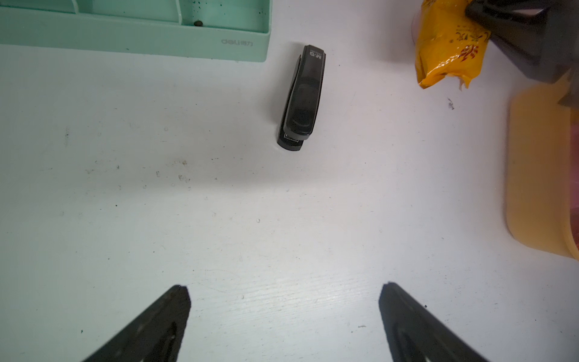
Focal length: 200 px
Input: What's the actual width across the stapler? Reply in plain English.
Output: The width of the stapler is 1.3 inches.
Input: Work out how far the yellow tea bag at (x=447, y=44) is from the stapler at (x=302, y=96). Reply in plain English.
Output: Going straight from the yellow tea bag to the stapler covers 5.1 inches.
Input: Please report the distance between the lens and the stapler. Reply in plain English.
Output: The camera sees the stapler at a depth of 8.0 inches.
